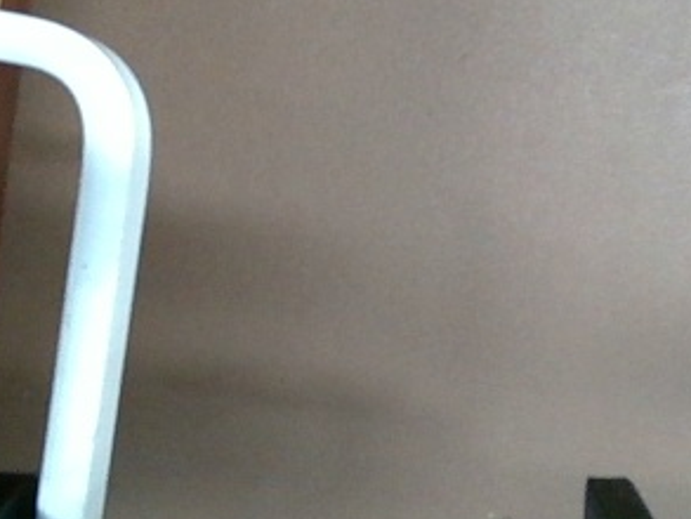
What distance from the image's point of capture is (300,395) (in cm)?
29.5

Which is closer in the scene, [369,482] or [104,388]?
[104,388]

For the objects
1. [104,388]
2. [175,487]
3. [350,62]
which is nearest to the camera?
[104,388]

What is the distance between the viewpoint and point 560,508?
0.959 ft

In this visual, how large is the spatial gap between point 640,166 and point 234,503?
166 millimetres

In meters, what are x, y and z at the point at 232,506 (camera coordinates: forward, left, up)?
(0.301, 0.036, -0.078)

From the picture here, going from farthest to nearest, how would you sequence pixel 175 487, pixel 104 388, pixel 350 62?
pixel 175 487
pixel 350 62
pixel 104 388

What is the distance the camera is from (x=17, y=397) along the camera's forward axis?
11.91 inches

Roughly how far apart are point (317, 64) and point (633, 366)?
13.6cm

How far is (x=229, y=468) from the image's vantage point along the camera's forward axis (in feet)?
0.983

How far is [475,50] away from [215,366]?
12.9cm

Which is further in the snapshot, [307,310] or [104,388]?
[307,310]

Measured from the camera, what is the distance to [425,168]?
0.283 meters

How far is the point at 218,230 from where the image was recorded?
29.1 cm

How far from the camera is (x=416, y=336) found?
28.9cm

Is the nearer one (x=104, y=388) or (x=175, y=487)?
(x=104, y=388)

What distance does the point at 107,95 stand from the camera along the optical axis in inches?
5.35

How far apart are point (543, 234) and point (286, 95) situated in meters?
0.091

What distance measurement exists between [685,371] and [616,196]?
0.058 meters

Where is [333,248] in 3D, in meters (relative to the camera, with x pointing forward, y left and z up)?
(0.288, 0.003, 0.004)

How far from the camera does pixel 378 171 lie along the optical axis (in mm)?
284

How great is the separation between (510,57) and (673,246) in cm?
7.7

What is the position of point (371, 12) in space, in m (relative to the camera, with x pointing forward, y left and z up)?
(0.279, -0.008, 0.077)
